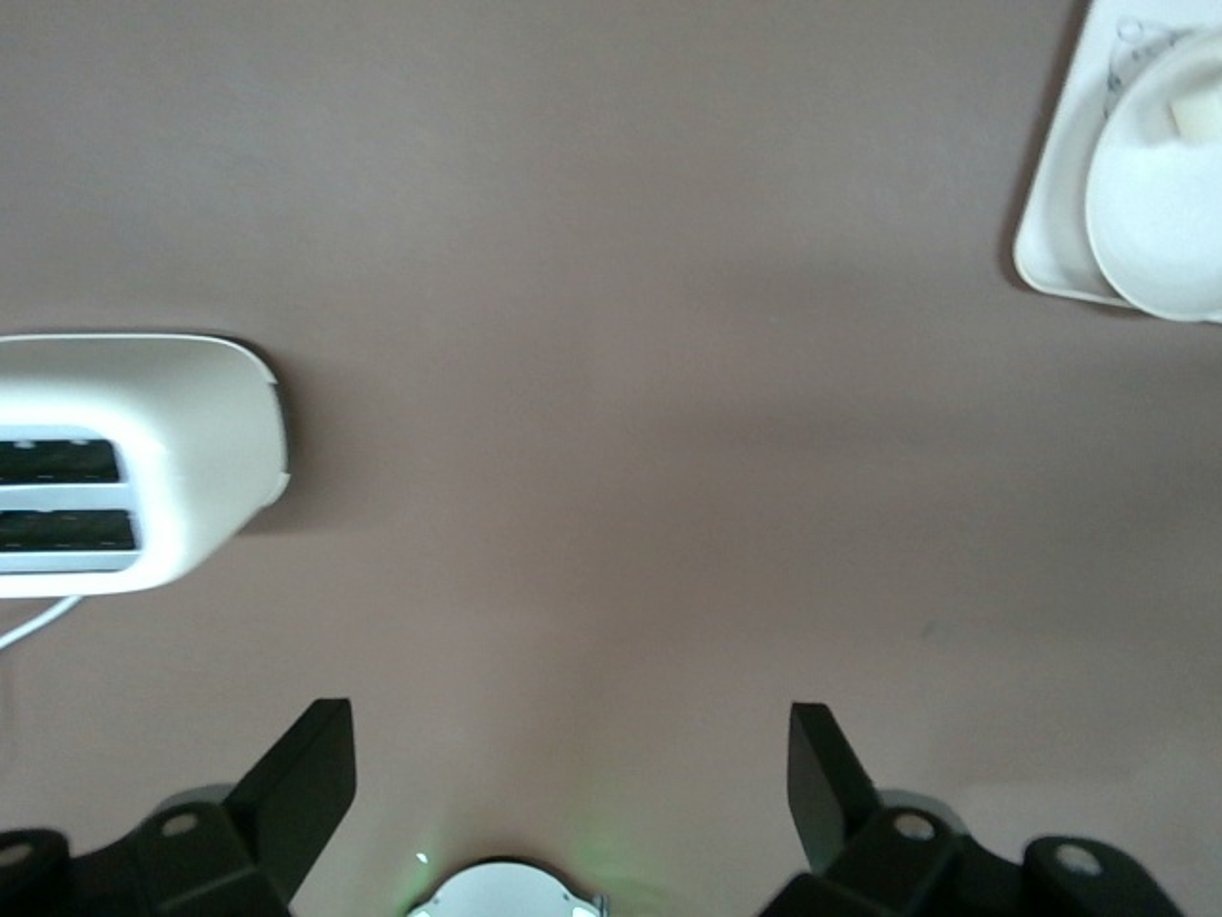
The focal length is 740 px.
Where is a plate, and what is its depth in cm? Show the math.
Location: (1152, 182)
Edges: (1154, 63), (1154, 314)
Size in the image = 314 − 63 = 251 px
Real size ≈ 17.4 cm
Depth = focal length × real size ÷ size in the image = 740 × 17.4 ÷ 251 = 51.3 cm
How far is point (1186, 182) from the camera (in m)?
0.54
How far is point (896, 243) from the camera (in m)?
0.55
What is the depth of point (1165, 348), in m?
0.58
